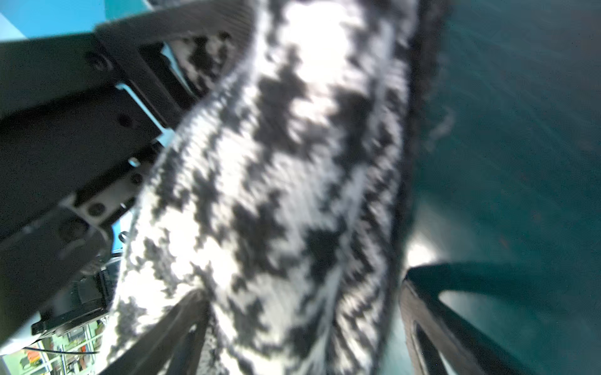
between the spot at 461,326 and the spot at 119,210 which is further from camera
the spot at 119,210
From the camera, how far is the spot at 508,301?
7.0 cm
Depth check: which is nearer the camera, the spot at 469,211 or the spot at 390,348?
the spot at 469,211
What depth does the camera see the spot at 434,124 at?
7.6 cm
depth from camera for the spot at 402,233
8.9 cm
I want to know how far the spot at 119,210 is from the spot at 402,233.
13.1 cm
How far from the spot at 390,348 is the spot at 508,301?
5.5 cm
